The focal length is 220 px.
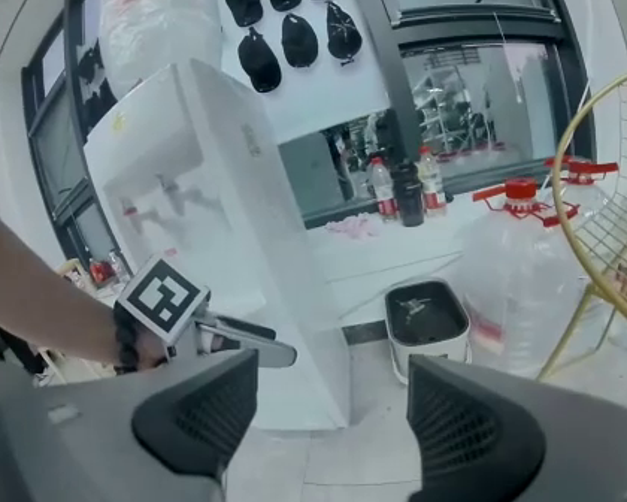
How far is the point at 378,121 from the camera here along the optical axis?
0.83 m

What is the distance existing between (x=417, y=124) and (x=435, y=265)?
1.639 ft

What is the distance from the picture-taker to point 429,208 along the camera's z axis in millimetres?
653

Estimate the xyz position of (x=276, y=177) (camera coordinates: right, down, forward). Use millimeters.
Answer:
(-83, -164, 491)

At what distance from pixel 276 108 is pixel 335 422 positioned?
1.11 m

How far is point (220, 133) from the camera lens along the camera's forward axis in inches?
11.51

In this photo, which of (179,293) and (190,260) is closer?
(179,293)

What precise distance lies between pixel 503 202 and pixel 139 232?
28.24 inches

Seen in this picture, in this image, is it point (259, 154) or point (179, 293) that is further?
point (259, 154)

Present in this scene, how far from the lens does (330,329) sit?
605mm

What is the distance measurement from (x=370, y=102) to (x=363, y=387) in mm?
1030

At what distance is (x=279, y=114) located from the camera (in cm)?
86.3

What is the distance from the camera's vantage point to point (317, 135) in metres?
0.90

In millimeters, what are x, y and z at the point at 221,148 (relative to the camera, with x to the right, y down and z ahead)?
(-129, -140, 291)

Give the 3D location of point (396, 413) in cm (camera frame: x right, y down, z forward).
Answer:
(21.6, 44.4, 51.8)

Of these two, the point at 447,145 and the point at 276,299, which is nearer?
the point at 276,299

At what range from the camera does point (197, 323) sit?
217 millimetres

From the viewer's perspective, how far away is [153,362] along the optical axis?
19.2 cm

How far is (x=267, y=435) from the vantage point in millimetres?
571

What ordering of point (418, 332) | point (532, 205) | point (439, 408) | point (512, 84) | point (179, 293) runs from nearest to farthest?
point (439, 408) → point (179, 293) → point (532, 205) → point (418, 332) → point (512, 84)

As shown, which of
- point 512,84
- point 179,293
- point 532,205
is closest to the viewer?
point 179,293

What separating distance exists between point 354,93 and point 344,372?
39.29 inches

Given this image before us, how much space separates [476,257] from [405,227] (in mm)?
285
